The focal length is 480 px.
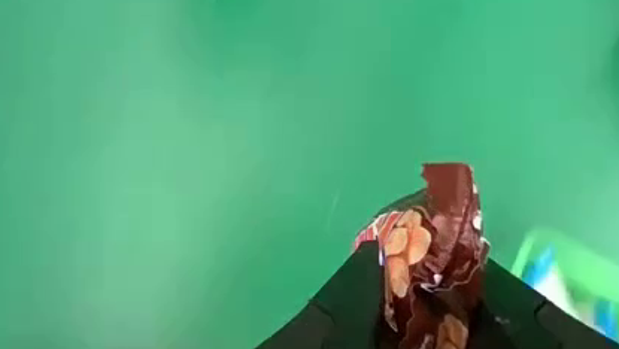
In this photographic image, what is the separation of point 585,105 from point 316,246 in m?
0.20

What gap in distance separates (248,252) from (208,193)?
0.04 m

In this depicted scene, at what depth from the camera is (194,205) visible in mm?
275

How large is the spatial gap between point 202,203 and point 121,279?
0.06 m

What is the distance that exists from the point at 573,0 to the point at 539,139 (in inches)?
4.10

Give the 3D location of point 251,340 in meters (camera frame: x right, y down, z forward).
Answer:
(-0.032, 0.092, 0.270)

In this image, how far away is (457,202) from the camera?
0.270 ft

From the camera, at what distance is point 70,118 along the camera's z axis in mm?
273

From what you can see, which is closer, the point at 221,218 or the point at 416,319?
the point at 416,319

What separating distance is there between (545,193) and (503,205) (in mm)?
31

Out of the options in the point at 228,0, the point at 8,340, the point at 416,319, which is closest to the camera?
the point at 416,319

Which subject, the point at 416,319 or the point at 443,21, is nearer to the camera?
the point at 416,319

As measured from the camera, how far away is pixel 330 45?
0.971ft

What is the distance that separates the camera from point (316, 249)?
0.28 m

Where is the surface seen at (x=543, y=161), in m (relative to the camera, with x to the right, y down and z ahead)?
(0.153, -0.008, 0.303)

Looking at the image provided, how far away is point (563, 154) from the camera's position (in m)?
0.31

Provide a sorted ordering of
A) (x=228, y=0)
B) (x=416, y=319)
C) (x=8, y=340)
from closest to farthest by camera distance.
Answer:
(x=416, y=319)
(x=8, y=340)
(x=228, y=0)

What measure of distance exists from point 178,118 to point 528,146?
218 millimetres

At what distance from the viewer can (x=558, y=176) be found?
304 millimetres

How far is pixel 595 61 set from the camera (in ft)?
1.04

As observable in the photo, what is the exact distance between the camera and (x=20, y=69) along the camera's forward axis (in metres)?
0.27

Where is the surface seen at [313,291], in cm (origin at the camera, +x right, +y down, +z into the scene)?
(0.3, 6.7, 27.7)

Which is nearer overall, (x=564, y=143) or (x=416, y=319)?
(x=416, y=319)
